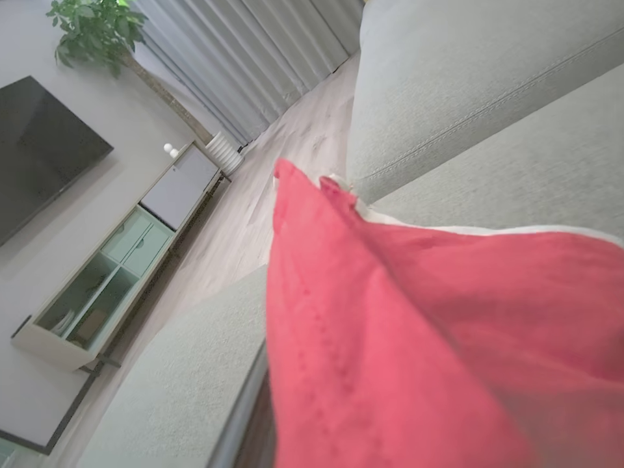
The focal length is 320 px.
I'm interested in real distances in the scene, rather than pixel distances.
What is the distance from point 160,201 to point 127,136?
884 mm

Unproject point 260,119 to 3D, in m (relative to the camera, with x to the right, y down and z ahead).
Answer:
(-0.583, -1.297, 3.761)

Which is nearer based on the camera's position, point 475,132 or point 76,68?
point 475,132

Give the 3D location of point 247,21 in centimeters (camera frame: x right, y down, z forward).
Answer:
(-62.1, -203.2, 319.1)

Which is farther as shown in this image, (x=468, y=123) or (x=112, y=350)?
(x=112, y=350)

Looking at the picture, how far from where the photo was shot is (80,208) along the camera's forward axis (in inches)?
86.72

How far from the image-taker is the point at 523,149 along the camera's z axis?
23.9 cm

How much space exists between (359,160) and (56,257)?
223.1 cm

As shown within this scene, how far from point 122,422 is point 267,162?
233.4 centimetres

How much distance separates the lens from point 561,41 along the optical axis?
1.176 feet

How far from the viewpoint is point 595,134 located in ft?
0.656

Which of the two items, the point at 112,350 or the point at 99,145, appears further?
the point at 99,145

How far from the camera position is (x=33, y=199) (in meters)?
1.941

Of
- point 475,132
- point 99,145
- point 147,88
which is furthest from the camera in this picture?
point 147,88

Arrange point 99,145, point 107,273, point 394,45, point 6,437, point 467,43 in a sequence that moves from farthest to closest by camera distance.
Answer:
point 99,145 → point 107,273 → point 6,437 → point 394,45 → point 467,43

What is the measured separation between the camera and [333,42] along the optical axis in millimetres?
3171

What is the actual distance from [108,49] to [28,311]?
2.240m

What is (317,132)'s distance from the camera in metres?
2.171

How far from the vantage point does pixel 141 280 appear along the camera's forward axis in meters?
1.998

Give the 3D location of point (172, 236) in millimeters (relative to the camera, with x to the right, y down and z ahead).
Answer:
(-999, 22, 2285)

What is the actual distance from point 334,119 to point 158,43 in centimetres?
248.6

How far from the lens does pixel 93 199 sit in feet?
7.539

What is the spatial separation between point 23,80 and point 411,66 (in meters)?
2.868
